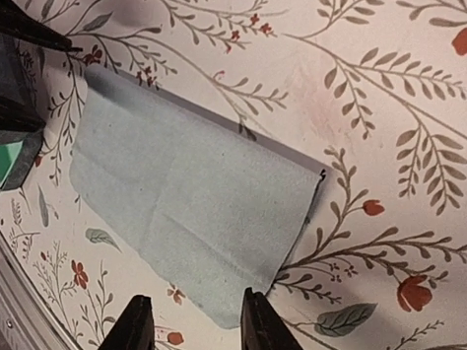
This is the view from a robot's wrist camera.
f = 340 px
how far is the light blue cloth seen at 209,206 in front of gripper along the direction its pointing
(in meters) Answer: Approximately 0.045 meters.
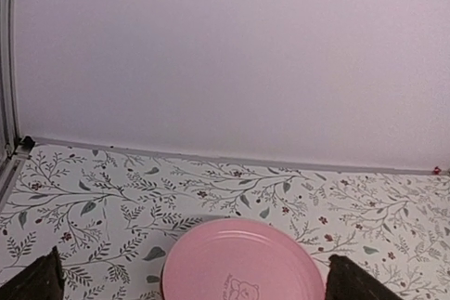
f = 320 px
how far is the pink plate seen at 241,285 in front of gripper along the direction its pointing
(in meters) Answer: Approximately 0.159 meters.
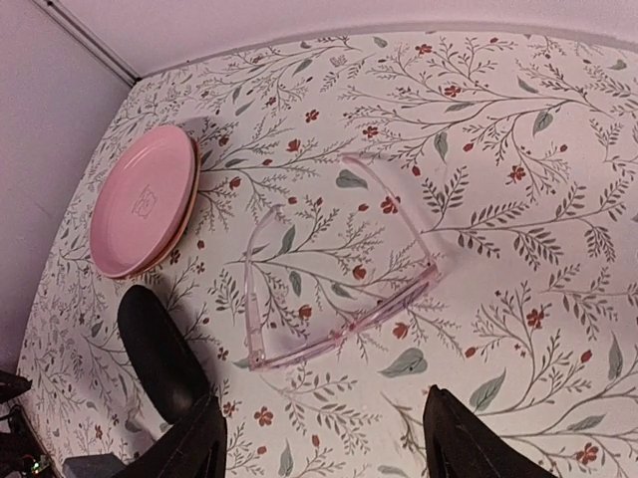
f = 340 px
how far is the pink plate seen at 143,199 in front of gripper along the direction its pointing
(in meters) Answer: Approximately 0.309 meters.
